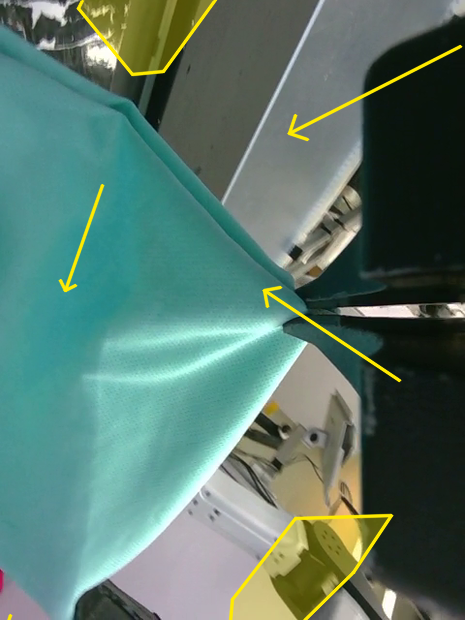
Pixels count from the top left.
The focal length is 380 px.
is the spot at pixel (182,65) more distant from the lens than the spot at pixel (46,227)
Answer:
Yes.
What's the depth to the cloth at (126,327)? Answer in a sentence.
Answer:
The cloth at (126,327) has a depth from the camera of 154 millimeters.
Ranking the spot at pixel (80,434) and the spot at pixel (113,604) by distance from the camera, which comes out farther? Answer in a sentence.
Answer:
Comparing how far the spot at pixel (80,434) and the spot at pixel (113,604) are from the camera, the farther is the spot at pixel (113,604).
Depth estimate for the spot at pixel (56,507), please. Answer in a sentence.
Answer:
From the viewpoint of this photo, the spot at pixel (56,507) is 188 millimeters away.
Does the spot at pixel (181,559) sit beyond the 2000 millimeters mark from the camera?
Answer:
No.
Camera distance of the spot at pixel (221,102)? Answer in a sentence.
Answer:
Along the camera's viewing axis, the spot at pixel (221,102) is 273 millimeters out.
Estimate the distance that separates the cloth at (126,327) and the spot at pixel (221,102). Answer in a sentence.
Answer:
The cloth at (126,327) and the spot at pixel (221,102) are 199 millimeters apart.
